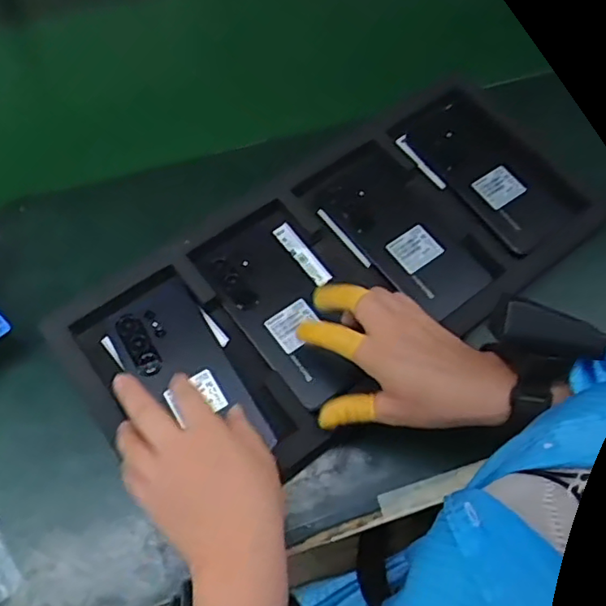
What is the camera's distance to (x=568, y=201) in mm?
573

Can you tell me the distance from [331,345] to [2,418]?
28.6cm

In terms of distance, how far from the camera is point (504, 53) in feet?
1.922

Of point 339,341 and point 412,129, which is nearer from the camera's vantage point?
point 339,341

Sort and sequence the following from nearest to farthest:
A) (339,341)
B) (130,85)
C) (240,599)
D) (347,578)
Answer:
(240,599)
(339,341)
(347,578)
(130,85)

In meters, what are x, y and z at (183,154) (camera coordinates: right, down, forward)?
(-0.291, -0.360, 1.444)

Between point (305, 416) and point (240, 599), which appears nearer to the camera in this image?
point (240, 599)

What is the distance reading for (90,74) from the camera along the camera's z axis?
1.292 m

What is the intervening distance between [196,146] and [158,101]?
6.43 inches

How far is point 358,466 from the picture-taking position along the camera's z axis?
483 millimetres

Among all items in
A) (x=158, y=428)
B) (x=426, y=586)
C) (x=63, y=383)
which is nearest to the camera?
(x=426, y=586)

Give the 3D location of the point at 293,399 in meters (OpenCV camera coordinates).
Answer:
(-0.007, 0.077, 0.478)

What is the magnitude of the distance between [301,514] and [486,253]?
278 mm

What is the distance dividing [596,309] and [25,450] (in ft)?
1.762

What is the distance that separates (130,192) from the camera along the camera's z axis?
575mm

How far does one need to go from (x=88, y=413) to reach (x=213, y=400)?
0.105 m

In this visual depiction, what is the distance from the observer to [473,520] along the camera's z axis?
0.278m

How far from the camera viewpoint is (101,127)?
55.53 inches

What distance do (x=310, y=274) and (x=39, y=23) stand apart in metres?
1.061

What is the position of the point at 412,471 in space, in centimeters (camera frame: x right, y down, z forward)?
(8.8, 13.6, 48.1)

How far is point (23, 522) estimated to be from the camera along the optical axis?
0.466m

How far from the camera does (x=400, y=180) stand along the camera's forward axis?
575mm

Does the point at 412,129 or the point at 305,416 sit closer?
the point at 305,416
